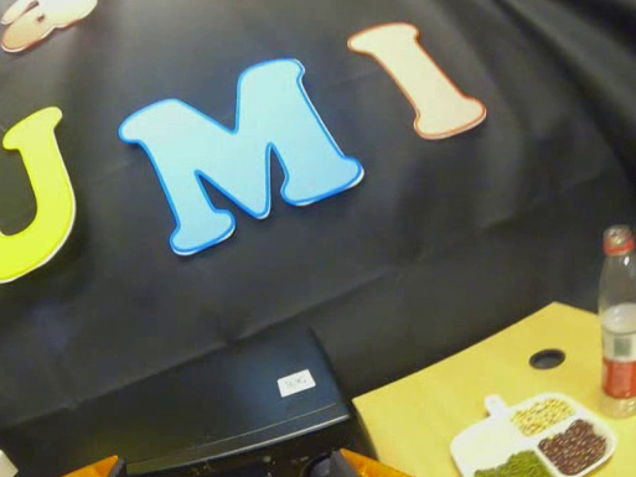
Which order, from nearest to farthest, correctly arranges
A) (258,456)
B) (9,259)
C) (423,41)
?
(258,456)
(9,259)
(423,41)

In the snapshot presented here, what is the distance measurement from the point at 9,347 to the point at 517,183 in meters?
0.97

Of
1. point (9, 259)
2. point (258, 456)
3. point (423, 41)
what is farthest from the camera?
point (423, 41)

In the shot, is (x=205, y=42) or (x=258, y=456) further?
(x=205, y=42)

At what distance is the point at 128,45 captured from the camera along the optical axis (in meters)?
0.59

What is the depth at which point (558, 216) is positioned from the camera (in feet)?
2.18

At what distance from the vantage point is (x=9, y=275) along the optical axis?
1.732ft

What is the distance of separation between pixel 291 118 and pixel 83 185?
360 millimetres

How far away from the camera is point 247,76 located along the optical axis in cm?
61.3

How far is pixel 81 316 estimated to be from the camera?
548 mm

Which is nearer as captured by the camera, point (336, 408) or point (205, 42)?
point (336, 408)

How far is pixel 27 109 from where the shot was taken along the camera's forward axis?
1.827 feet

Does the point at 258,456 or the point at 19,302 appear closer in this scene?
the point at 258,456

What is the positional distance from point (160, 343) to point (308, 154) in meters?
0.41

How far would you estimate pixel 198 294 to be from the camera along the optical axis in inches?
22.70

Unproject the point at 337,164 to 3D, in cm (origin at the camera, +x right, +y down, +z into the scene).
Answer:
(3.5, -13.2, 61.9)

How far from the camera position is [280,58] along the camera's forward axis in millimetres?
628

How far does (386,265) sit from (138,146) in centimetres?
44.6

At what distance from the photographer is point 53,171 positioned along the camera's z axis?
0.56 meters

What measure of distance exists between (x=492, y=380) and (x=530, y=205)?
36.5 centimetres

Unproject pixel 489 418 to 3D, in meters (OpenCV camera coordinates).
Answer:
(0.214, 0.221, 0.394)

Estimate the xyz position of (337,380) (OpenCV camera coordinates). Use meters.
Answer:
(0.020, 0.131, 0.310)

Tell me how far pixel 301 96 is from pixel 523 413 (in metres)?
0.60
